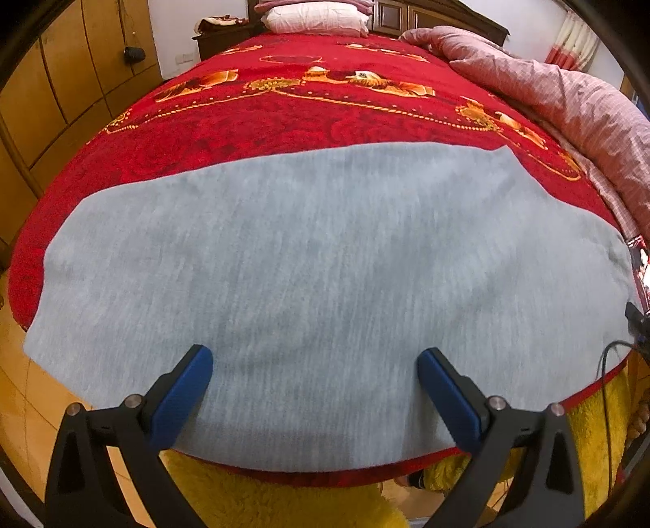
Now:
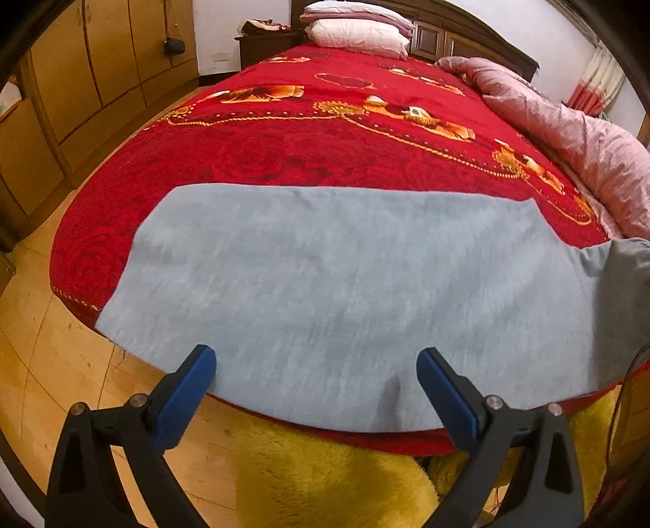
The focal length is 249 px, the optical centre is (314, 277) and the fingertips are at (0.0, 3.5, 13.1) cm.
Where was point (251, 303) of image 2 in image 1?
[130, 316]
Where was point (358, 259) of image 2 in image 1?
[243, 248]
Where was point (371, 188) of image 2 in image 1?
[275, 155]
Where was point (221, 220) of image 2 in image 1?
[112, 225]
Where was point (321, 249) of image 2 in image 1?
[201, 242]
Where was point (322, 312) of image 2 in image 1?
[203, 324]
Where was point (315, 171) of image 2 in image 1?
[221, 150]
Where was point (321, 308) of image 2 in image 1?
[201, 319]
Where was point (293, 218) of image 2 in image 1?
[176, 208]
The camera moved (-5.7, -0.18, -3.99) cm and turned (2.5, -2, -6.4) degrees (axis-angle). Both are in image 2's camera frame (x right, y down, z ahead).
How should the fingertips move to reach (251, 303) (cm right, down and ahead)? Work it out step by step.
Match in image 1: (130, 316)
Lens distortion: too large to triangulate
Estimated depth: about 14.5 cm
Right of the camera = (x - centre x) * depth / focal length = (251 - 314) * 14.5 / 249 = -3.7 cm
Down from the camera = (y - centre y) * depth / focal length = (303 - 277) * 14.5 / 249 = 1.5 cm
From the fingertips = (right, down, depth) - fingertips = (-3.7, 1.5, 14.5) - (0.0, 3.5, 13.1) = (-3.7, -2.0, 1.4) cm
Is that point where the fingertips would close? no
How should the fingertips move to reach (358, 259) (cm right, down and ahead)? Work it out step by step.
Match in image 1: (243, 248)
Lens distortion: small
Corrected for the turn = (243, 248) rotated by (-2.5, 2, 6.4) degrees = (256, 252)
Parallax in x = 256 - 358 = -102 px
Pixels from centre = 256 - 314 = -58 px
Depth = (focal length * move right - pixels from centre * move ahead) / parallax = (249 * (-5.7) - (-58) * (-3.99)) / (-102) = (-1419.3 - 231.42) / (-102) = -1650.72 / (-102) = 16.2 cm
Right of the camera = (x - centre x) * depth / focal length = (358 - 314) * 16.2 / 249 = 2.9 cm
Down from the camera = (y - centre y) * depth / focal length = (259 - 277) * 16.2 / 249 = -1.2 cm
From the fingertips = (right, down, depth) - fingertips = (2.9, -1.2, 16.2) - (0.0, 3.5, 13.1) = (2.9, -4.7, 3.1) cm
Is that point where the fingertips would close? no
